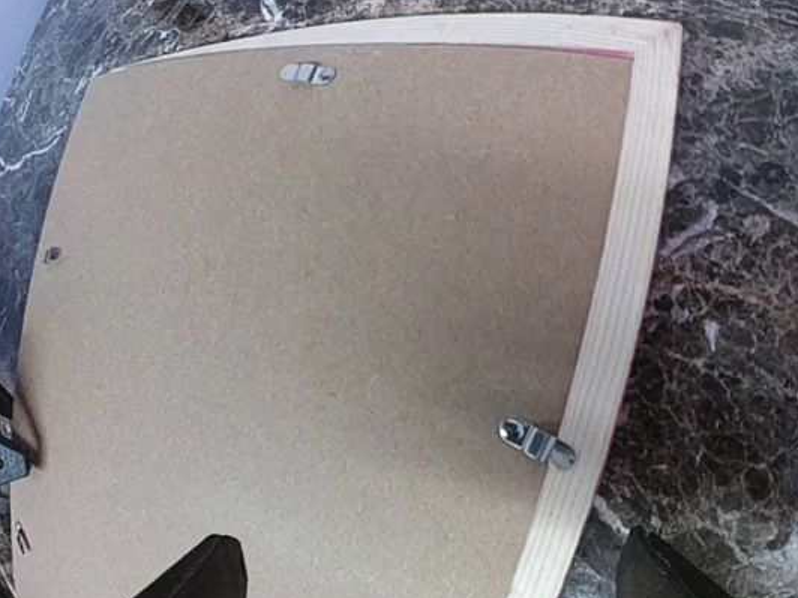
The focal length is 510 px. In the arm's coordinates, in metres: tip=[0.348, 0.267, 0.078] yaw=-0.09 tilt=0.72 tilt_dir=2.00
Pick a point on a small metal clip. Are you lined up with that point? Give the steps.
Small metal clip: pixel (540, 447)
Going straight down, the gripper lands at: (504, 511)
Gap right in the image ≈ 0.011 m
Gap up in the image ≈ 0.019 m
Image right, in the arm's axes = (cos(yaw), sin(yaw)) = (cos(-0.09), sin(-0.09)) = (0.996, -0.090)
Image up, in the arm's axes = (-sin(yaw), cos(yaw)) = (0.090, 0.996)
Move = gap right · image right + gap up · image up = 0.011 · (0.996, -0.090) + 0.019 · (0.090, 0.996) = (0.013, 0.018) m
Goal = tip + move = (0.348, 0.267) + (0.013, 0.018) = (0.361, 0.285) m
Distance to move = √(0.013² + 0.018²) = 0.022 m
Lined up (within 0.02 m)? 0.022 ≥ 0.02, so no
